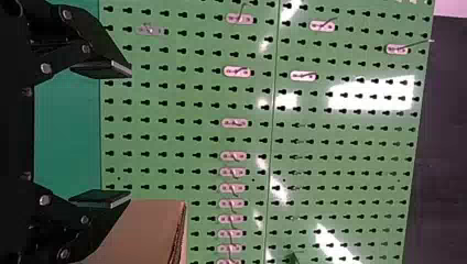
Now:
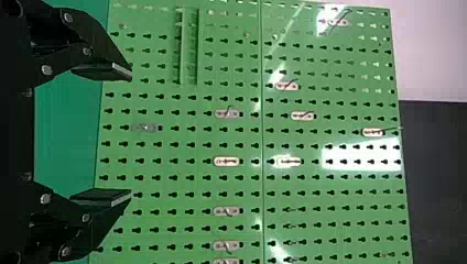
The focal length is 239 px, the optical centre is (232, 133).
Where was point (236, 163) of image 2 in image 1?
[247, 74]
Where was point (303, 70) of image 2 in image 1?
out of view
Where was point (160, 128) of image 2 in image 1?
[166, 32]
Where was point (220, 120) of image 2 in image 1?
[232, 26]
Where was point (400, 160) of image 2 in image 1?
[421, 81]
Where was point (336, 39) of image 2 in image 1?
out of view
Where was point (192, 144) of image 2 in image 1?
[200, 52]
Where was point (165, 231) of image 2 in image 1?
[174, 139]
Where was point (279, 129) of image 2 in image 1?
[295, 40]
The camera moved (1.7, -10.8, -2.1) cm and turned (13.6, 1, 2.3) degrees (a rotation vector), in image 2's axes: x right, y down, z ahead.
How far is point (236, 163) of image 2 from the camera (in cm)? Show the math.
Same point in image 1: (247, 74)
Lens distortion: small
Without the rotation = (247, 74) rotated by (-13.6, -1, -2.3) degrees = (241, 131)
Disparity in y = 131 - 163 = -32 px
Pixels from centre = 131 - 133 = -2 px
Depth = (focal length * move down - pixels from centre * move ahead) / disparity = (239 * (-10.8) - (-2) * (-2.1)) / (-32) = (-2581.2 - 4.2) / (-32) = -2585.4 / (-32) = 80.8 cm
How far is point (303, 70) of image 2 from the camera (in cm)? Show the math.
Same point in image 1: out of view, so can't triangulate
Depth ~ 89.4 cm
